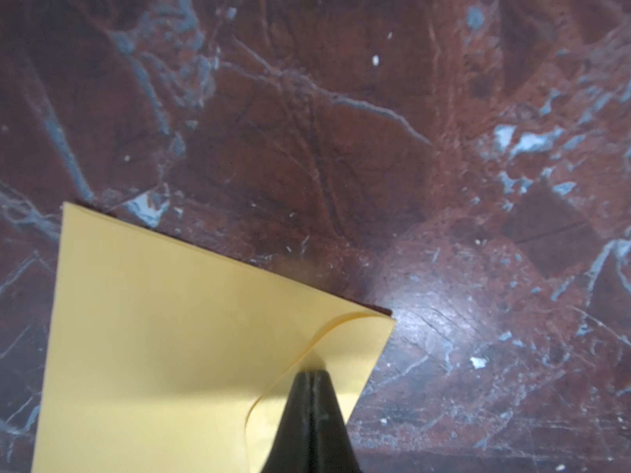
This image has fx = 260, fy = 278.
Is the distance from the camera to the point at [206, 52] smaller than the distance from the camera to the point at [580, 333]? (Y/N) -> Y
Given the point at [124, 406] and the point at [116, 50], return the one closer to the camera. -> The point at [116, 50] is closest.
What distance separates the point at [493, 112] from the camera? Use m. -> The camera is 0.076 m from the point at [493, 112].
